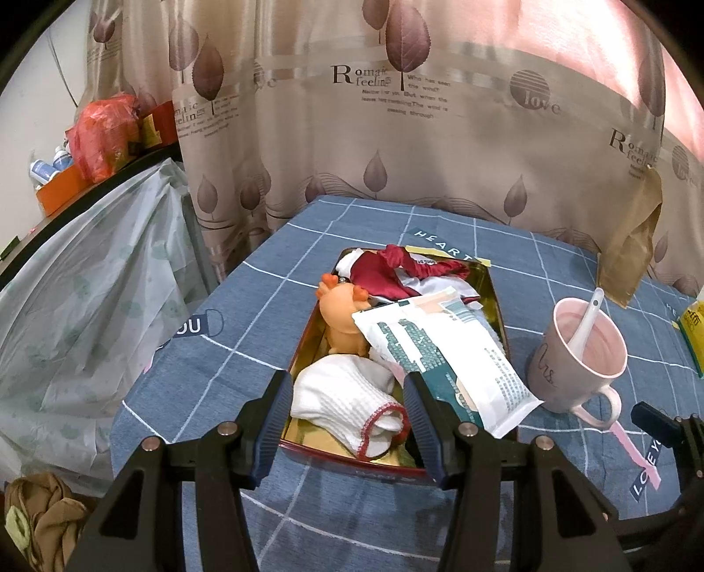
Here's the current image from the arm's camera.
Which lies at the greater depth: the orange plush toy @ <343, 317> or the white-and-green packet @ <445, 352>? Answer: the orange plush toy
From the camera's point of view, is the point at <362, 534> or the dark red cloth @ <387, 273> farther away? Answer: the dark red cloth @ <387, 273>
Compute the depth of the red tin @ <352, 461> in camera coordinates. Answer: 0.147 meters
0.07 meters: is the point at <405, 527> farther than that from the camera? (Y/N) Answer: Y
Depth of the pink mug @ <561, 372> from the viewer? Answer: 0.169 meters
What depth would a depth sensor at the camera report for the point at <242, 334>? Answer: 0.289 meters
